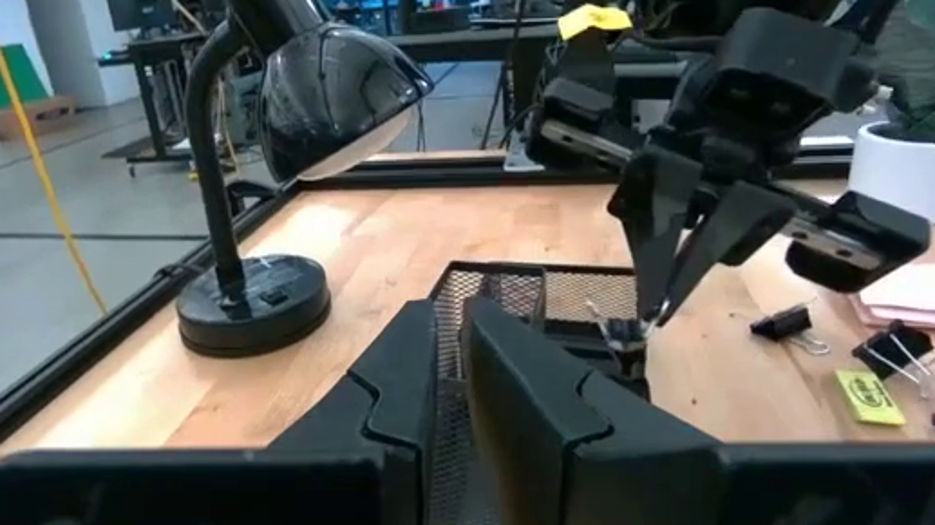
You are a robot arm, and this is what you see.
* **depth reading for the black desk lamp seen at 344,84:** 35.3 cm
* **the binder clip seen at 896,350 forward offset from the fingertips along the approach axis:** 19.9 cm
* **the binder clip seen at 896,350 left or right of hand:** right
* **the black desk lamp seen at 344,84 side relative to gripper (left/right):** left
